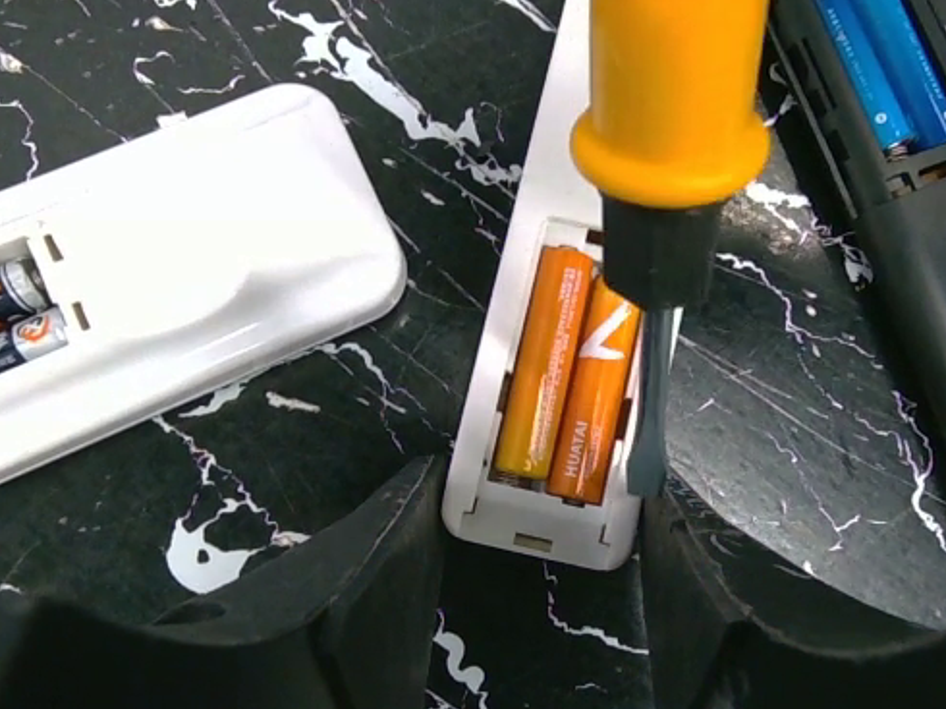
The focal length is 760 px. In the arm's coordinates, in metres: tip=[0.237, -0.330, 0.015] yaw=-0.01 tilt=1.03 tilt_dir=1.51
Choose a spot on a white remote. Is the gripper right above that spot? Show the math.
White remote: pixel (547, 510)
Going straight down, the gripper lands at: (539, 479)
Error right in the image ≈ 0.000 m
Error up in the image ≈ -0.006 m
Image right, in the arm's axes = (cos(yaw), sin(yaw)) = (cos(-0.01), sin(-0.01)) = (1.000, -0.010)
Image up, in the arm's axes = (-sin(yaw), cos(yaw)) = (0.010, 1.000)
Move = error right × image right + error up × image up = 0.000 × (1.000, -0.010) + (-0.006) × (0.010, 1.000) = (0.000, -0.006) m
Goal = tip + move = (0.237, -0.330) + (0.000, -0.006) = (0.237, -0.336) m
Length of the move = √(0.000² + (-0.006)²) = 0.006 m
Lined up (within 0.02 m)? 0.006 < 0.02, so yes
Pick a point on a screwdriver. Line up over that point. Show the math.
Screwdriver: pixel (672, 47)
Going straight down, the gripper lands at: (539, 479)
Error right in the image ≈ 0.003 m
Error up in the image ≈ 0.033 m
Image right, in the arm's axes = (cos(yaw), sin(yaw)) = (cos(-0.01), sin(-0.01)) = (1.000, -0.010)
Image up, in the arm's axes = (-sin(yaw), cos(yaw)) = (0.010, 1.000)
Move = error right × image right + error up × image up = 0.003 × (1.000, -0.010) + 0.033 × (0.010, 1.000) = (0.003, 0.033) m
Goal = tip + move = (0.237, -0.330) + (0.003, 0.033) = (0.240, -0.297) m
Length of the move = √(0.003² + 0.033²) = 0.033 m
Lined up before the move (within 0.02 m)? 0.033 ≥ 0.02, so no
